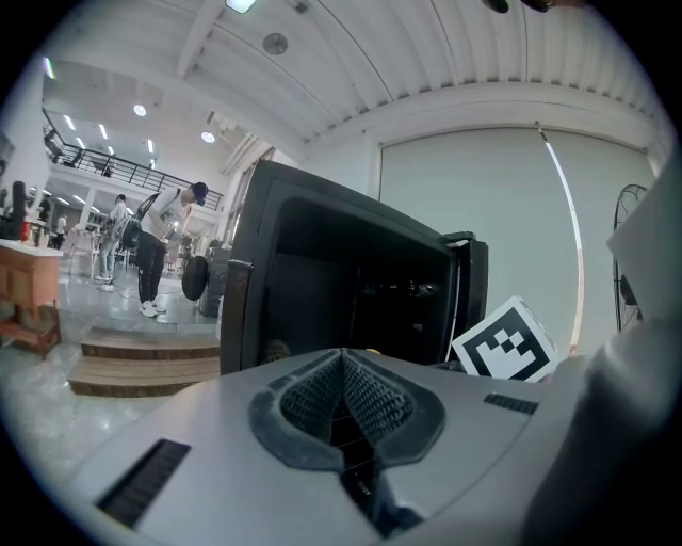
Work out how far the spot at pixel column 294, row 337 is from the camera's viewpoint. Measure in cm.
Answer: 47.6 cm
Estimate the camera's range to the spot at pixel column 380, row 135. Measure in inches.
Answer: 64.6 in
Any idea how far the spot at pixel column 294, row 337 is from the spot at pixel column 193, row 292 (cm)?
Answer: 184.5 cm
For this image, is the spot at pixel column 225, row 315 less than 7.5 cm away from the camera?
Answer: No
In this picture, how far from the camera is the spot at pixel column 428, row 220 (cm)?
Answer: 136.2 cm
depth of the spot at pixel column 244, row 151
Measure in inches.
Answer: 188.1 in
